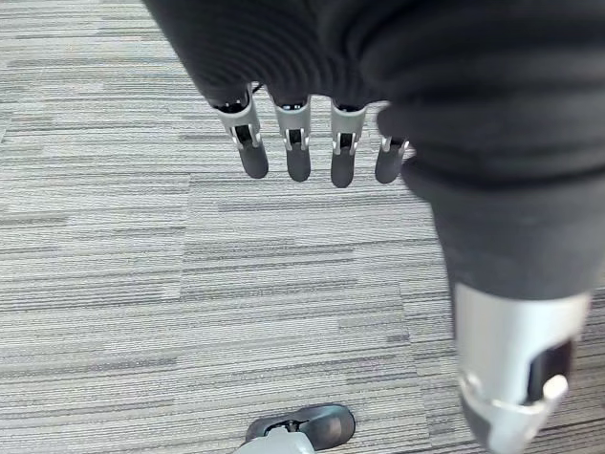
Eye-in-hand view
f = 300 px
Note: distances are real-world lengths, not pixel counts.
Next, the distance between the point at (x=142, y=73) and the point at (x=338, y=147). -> 0.989 m.
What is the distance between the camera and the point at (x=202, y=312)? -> 0.605 m.
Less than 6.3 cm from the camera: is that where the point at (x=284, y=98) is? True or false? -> False.
